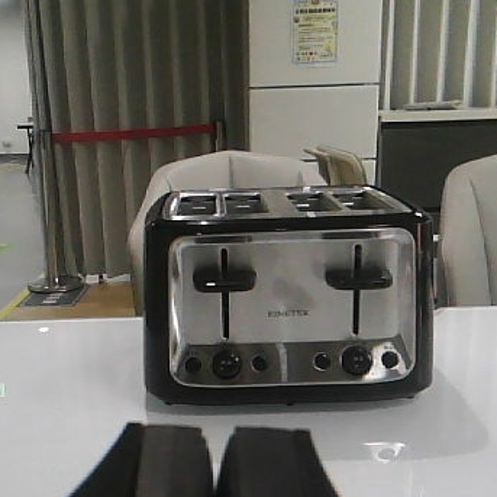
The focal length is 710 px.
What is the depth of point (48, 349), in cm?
83.5
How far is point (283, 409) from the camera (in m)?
0.650
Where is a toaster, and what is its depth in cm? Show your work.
Pixel: (290, 296)
Endpoints: (144, 298), (430, 291)
Size in the image = √((430 - 144)² + (298 - 291)²) = 286 px
Real size ≈ 25.3 cm
Depth = focal length × real size / size in the image = 710 × 25.3 / 286 = 62.8 cm
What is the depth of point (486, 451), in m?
0.566
